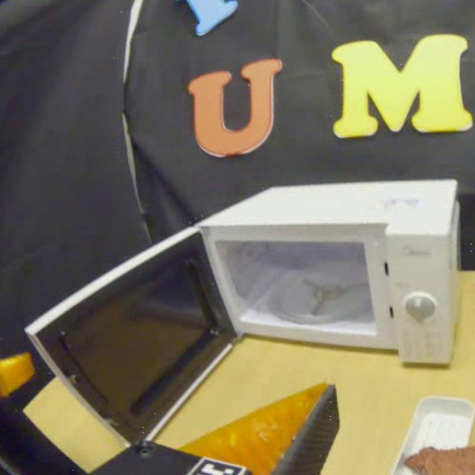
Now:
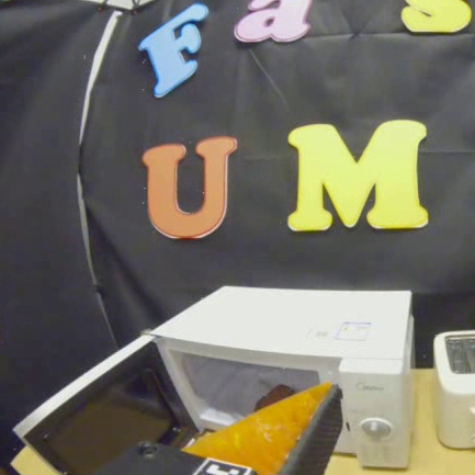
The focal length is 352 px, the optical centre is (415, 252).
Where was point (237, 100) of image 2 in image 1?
[280, 28]
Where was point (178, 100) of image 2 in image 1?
[220, 34]
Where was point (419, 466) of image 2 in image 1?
[461, 364]
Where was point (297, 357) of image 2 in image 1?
[343, 227]
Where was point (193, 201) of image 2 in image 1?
[239, 119]
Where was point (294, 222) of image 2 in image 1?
[340, 128]
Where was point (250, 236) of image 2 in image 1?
[296, 147]
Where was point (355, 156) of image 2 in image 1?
[399, 66]
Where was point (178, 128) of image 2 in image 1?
[222, 58]
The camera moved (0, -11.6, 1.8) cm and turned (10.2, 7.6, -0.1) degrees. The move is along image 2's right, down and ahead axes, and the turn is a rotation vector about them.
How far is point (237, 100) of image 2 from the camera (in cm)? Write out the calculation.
In image 1: (280, 28)
Lens distortion: too large to triangulate
Estimated depth ~ 75.9 cm
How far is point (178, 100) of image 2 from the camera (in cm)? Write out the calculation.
In image 1: (220, 34)
Lens distortion: too large to triangulate
Estimated depth ~ 74.1 cm
